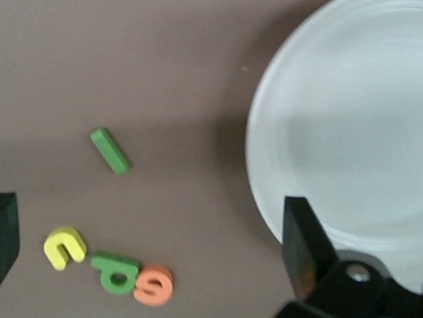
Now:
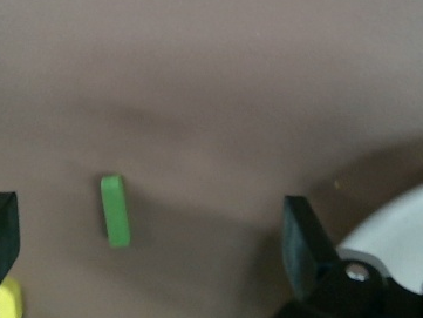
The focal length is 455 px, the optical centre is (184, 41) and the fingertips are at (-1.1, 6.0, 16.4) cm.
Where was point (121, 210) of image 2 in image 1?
[113, 149]
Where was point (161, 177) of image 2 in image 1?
[129, 116]
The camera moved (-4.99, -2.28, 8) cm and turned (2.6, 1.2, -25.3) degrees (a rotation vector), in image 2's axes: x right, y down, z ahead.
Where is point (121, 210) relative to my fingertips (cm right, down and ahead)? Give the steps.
Same point in image 1: (113, 149)
Lens distortion: small
With the camera's turn undone = (113, 149) rotated by (-2.6, -1.2, 25.3) degrees = (58, 127)
Parallax in y = 127 - 210 = -83 px
Pixels from centre = 127 - 41 = 86 px
Depth = (focal length * move down - pixels from centre * move ahead) / parallax = (455 * (-2.28) - 86 * 8) / (-83) = (-1037.4 - 688) / (-83) = -1725.4 / (-83) = 20.8 cm
Right of the camera = (x - centre x) * depth / focal length = (121 - 184) * 20.8 / 455 = -2.9 cm
Down from the camera = (y - centre y) * depth / focal length = (210 - 41) * 20.8 / 455 = 7.7 cm
Offset = (right, down, depth) - fingertips = (-2.9, 7.7, 20.8) - (-1.1, 6.0, 16.4) = (-1.8, 1.7, 4.4) cm
Between the fingers? no
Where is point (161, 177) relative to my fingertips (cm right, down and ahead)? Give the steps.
Same point in image 1: (129, 116)
Lens distortion: small
With the camera's turn undone = (129, 116) rotated by (-2.6, -1.2, 25.3) degrees = (88, 104)
Parallax in x = 88 - 161 = -73 px
Pixels from centre = 88 - 184 = -96 px
Depth = (focal length * move right - pixels from centre * move ahead) / parallax = (455 * (-4.99) - (-96) * 8) / (-73) = (-2270.45 - (-768)) / (-73) = -1502.45 / (-73) = 20.6 cm
Right of the camera = (x - centre x) * depth / focal length = (161 - 184) * 20.6 / 455 = -1.0 cm
Down from the camera = (y - centre y) * depth / focal length = (177 - 41) * 20.6 / 455 = 6.2 cm
Offset = (right, down, depth) - fingertips = (-1.0, 6.2, 20.6) - (-1.1, 6.0, 16.4) = (0.1, 0.2, 4.2) cm
Between the fingers? no
